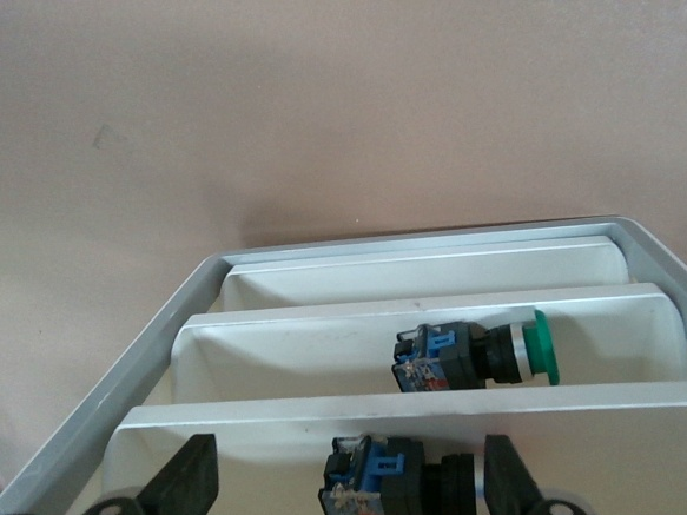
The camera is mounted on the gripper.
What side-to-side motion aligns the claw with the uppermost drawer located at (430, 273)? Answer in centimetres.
4.2 centimetres right
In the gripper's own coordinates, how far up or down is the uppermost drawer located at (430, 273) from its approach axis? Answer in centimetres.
5.9 centimetres up
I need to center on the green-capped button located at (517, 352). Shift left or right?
right
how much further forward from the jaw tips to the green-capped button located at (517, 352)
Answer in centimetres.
5.0 centimetres
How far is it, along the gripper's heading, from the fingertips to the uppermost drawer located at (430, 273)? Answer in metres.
0.136 metres
